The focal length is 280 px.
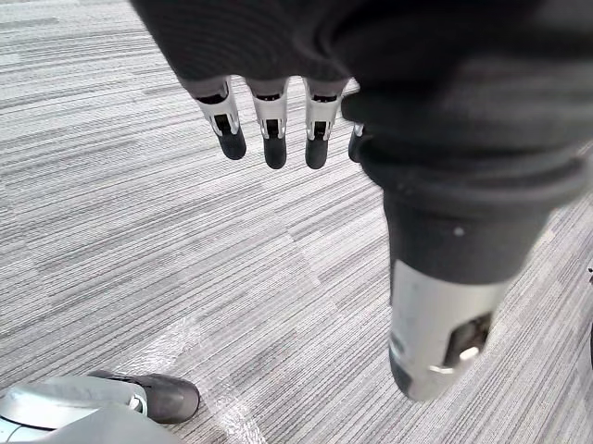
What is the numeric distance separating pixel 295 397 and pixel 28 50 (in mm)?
927

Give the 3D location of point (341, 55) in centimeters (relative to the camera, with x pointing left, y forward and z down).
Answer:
(-0.8, 5.7, -3.5)

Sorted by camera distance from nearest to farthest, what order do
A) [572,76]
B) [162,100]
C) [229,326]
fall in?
1. [572,76]
2. [229,326]
3. [162,100]

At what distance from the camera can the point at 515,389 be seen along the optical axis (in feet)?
2.165

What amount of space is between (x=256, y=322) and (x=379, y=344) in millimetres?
264

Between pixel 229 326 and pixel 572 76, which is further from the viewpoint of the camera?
pixel 229 326

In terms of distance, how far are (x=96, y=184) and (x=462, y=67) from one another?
0.664 m

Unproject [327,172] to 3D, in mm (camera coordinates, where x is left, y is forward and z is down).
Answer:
(-62, 748, -154)

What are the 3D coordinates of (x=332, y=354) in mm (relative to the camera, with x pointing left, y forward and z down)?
(-55, 556, 247)

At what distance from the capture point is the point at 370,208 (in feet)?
2.434

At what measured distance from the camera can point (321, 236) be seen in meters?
0.657

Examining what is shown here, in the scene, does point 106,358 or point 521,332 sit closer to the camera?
point 106,358

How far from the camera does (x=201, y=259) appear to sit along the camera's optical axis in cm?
55.4

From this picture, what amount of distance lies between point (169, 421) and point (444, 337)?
1.596 feet

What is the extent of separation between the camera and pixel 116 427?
0.203m

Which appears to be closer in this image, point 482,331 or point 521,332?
point 482,331

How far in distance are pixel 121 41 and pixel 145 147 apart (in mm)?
330

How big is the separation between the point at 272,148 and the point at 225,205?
46.0 cm

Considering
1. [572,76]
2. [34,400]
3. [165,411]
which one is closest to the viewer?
[572,76]

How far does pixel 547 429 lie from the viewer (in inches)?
25.69

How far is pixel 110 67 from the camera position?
0.663 m

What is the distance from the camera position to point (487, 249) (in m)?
0.064

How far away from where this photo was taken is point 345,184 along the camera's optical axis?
2.458ft
